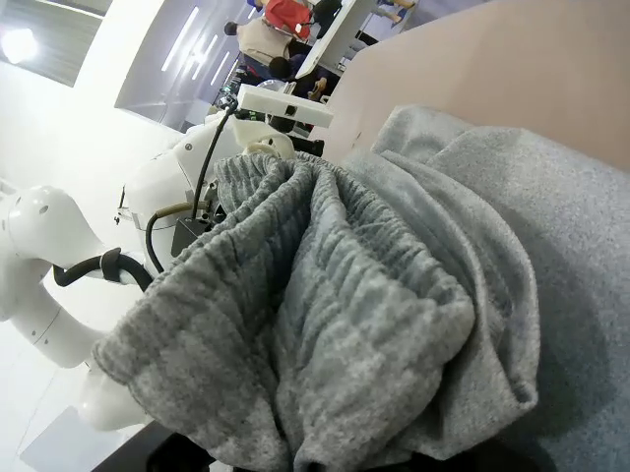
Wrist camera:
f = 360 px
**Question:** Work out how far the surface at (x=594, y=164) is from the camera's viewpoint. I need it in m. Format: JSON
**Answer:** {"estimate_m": 0.115}

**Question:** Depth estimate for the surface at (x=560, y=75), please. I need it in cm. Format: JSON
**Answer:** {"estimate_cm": 14.5}

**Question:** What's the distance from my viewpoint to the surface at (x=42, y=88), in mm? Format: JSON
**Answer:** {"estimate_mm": 2918}

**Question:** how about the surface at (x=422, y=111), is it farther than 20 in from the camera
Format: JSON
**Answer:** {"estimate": false}

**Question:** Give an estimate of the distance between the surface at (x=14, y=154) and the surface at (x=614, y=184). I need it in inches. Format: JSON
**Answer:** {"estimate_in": 190.9}

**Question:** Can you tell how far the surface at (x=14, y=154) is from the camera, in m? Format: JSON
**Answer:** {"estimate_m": 3.051}

